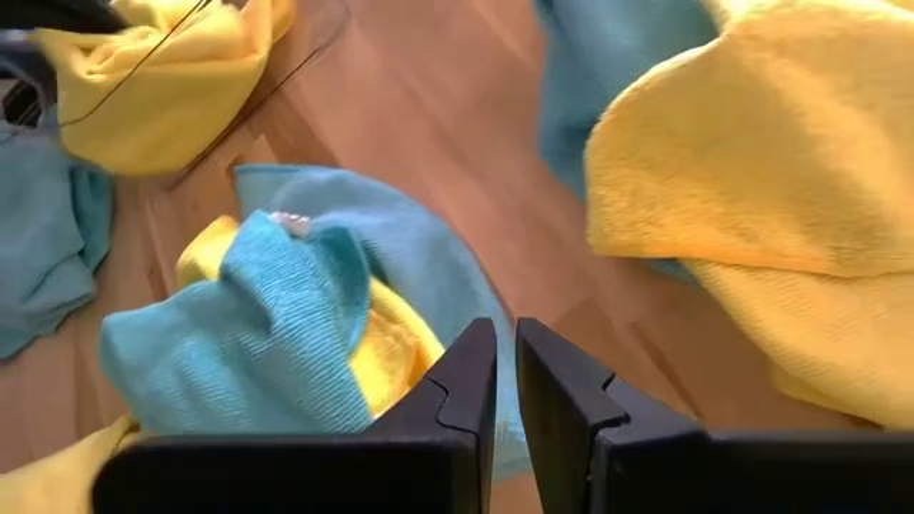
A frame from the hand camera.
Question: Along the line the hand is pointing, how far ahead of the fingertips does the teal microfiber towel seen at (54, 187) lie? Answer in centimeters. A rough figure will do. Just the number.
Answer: 27

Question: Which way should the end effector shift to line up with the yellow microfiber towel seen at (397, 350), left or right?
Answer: left

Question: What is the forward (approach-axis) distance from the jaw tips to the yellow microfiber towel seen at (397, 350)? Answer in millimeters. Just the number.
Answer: 92

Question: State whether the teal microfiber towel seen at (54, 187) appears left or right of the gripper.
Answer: left

